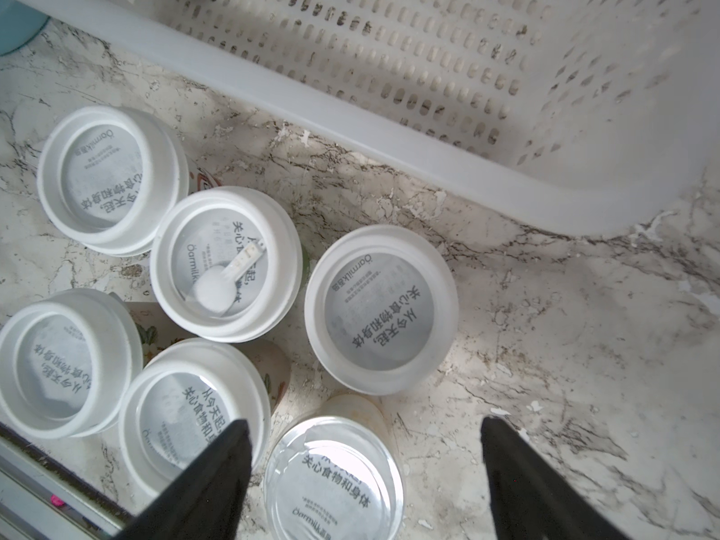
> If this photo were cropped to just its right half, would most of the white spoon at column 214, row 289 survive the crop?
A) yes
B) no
B) no
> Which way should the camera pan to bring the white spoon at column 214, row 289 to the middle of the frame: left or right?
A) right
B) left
B) left
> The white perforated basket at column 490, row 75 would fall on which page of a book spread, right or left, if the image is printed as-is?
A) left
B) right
B) right
